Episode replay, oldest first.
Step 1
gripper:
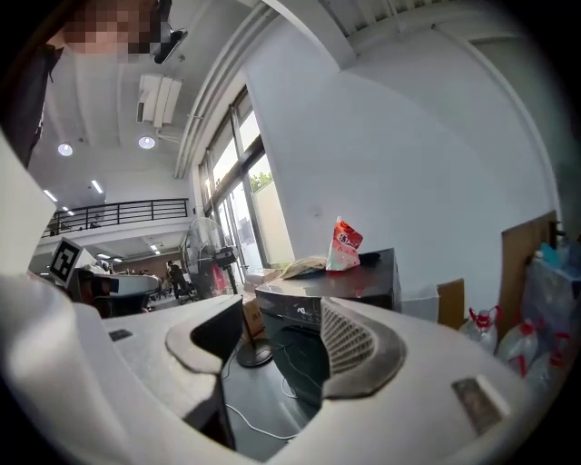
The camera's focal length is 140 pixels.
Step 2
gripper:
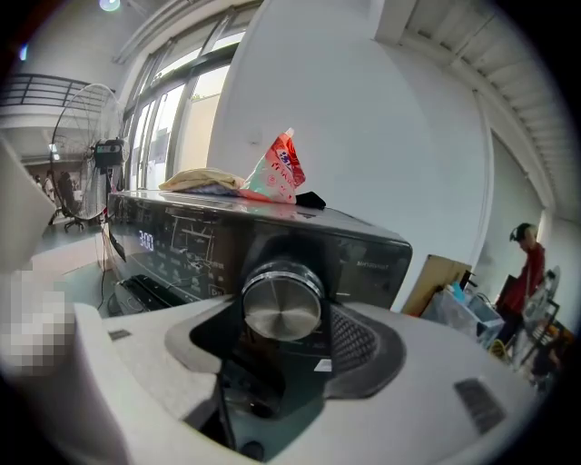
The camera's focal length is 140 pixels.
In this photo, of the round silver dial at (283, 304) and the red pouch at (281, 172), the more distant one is the red pouch.
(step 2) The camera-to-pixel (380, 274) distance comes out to 3.8 inches.
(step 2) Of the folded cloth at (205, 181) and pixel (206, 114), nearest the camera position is the folded cloth at (205, 181).
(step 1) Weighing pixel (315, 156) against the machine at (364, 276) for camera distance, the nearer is the machine at (364, 276).
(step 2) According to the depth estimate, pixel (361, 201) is 30.4 inches from the camera.
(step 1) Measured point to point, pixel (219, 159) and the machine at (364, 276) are 161.5 inches apart.
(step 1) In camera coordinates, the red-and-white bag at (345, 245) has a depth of 24.1 inches.
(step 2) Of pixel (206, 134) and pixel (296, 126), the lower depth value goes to pixel (296, 126).
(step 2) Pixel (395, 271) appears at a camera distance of 3.7 inches.
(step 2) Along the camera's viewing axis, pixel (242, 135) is 32.6 inches out.
